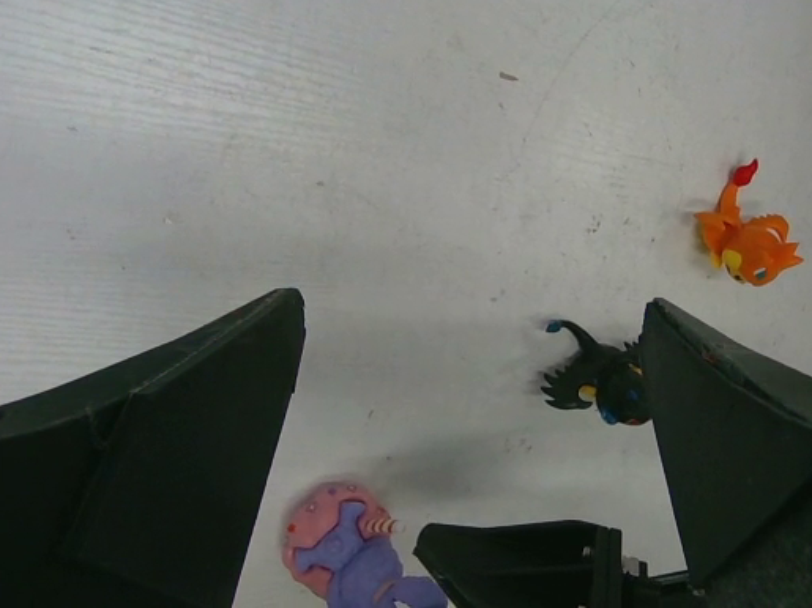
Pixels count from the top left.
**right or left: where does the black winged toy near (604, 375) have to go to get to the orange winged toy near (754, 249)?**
Right

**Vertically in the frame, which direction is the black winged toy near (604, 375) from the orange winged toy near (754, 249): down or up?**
Down

